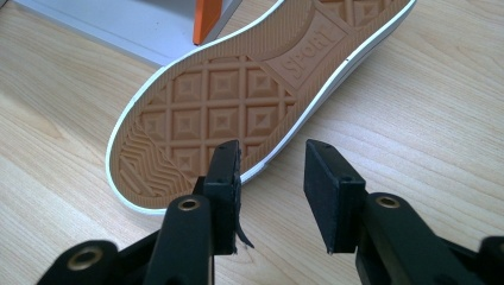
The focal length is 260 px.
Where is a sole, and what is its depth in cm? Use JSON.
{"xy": [245, 88], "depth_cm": 16.0}
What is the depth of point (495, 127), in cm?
19.3
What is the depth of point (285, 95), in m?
0.157
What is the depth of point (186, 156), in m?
0.162
